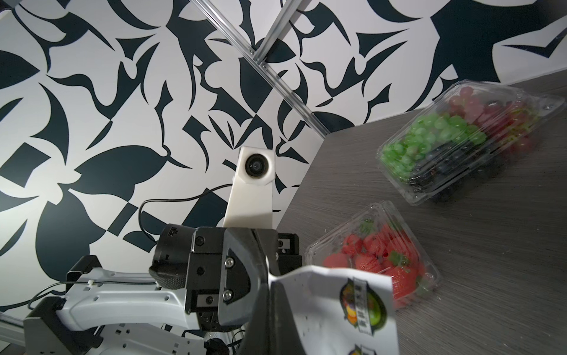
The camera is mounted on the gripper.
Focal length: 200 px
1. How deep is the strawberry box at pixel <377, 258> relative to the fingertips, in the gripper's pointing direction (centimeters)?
about 17.8 cm
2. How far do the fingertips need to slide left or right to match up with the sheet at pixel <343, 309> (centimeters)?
2.7 cm to the right
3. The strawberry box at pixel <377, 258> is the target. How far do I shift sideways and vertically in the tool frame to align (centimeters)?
17.0 cm to the right, then 16.7 cm down
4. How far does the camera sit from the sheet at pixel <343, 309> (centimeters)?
about 7.7 cm
